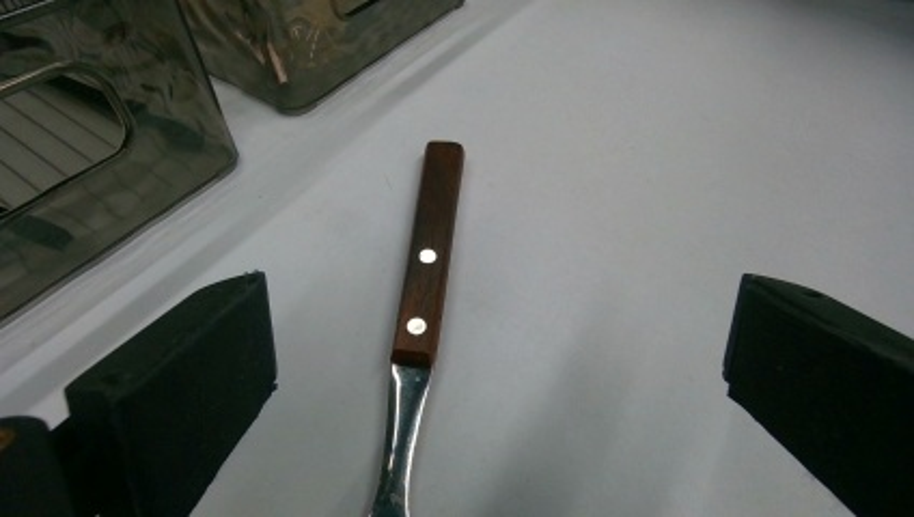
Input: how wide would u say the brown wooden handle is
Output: About 0.5 inches
